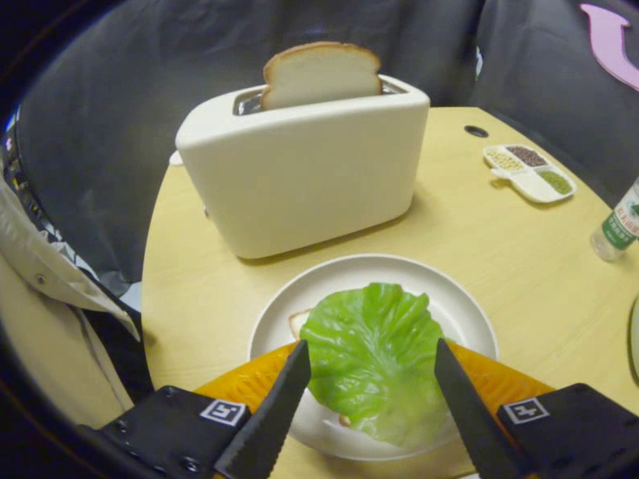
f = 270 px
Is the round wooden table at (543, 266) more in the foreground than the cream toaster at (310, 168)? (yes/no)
No.

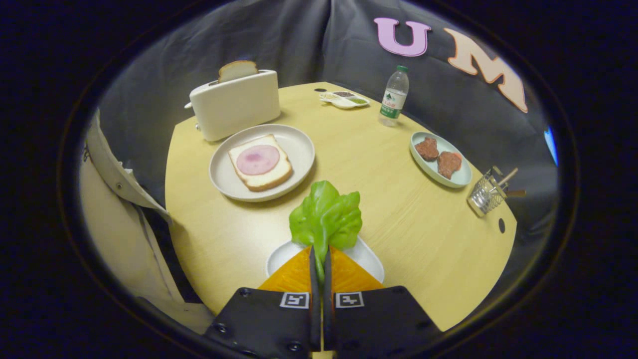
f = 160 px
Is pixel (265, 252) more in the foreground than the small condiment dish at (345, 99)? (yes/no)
Yes.

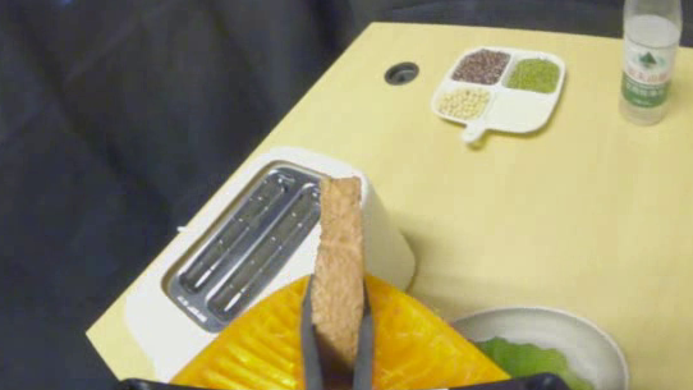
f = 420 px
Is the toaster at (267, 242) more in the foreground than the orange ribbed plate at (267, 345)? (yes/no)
No.

